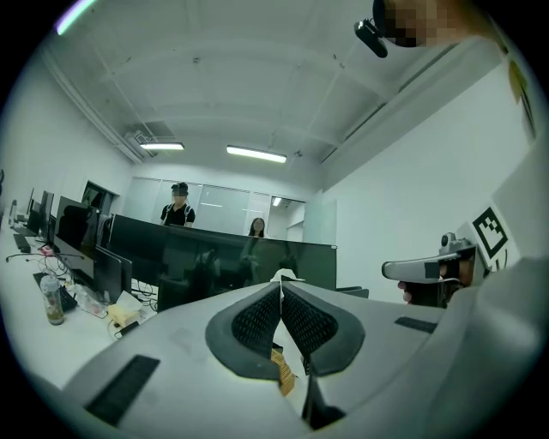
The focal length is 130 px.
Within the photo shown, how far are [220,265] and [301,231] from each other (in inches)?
119.37

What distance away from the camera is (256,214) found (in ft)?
9.611

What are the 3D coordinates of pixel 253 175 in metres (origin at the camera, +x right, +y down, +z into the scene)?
(-0.554, -1.055, 3.023)

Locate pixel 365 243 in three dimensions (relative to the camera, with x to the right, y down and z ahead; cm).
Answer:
(122.0, 33.4, 154.4)

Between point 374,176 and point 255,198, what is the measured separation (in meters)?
2.385

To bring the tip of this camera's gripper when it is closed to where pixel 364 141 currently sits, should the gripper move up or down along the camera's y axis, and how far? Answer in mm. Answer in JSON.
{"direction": "up", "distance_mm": 1429}

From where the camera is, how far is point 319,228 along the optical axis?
2590mm

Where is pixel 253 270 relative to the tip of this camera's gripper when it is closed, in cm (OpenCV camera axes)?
(-7.9, 10.9, 27.6)

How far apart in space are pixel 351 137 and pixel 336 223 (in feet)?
6.011

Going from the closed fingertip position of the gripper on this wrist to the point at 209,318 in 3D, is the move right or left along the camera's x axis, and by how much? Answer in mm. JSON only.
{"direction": "left", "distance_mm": 40}

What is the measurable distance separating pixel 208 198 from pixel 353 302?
318.1 centimetres

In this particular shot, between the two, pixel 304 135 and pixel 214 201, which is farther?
pixel 214 201

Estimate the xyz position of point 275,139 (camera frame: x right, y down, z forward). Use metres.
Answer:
(-0.012, -1.885, 2.783)

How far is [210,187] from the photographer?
2802mm

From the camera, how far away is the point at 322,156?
10.751 feet

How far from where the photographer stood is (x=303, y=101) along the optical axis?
71.43 inches

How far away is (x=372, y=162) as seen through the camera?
1621 millimetres

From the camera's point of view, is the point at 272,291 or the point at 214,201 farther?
the point at 214,201

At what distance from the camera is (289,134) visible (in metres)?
2.605

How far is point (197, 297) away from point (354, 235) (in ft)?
6.713

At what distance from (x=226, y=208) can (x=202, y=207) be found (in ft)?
1.920

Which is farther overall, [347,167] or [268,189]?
[268,189]

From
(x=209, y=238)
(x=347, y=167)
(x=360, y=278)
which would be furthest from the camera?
(x=347, y=167)

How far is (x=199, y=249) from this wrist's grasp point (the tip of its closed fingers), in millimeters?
357

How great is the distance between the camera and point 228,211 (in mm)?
2814

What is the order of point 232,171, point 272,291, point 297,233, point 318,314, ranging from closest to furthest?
point 318,314 < point 272,291 < point 232,171 < point 297,233

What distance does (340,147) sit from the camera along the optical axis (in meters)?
2.598
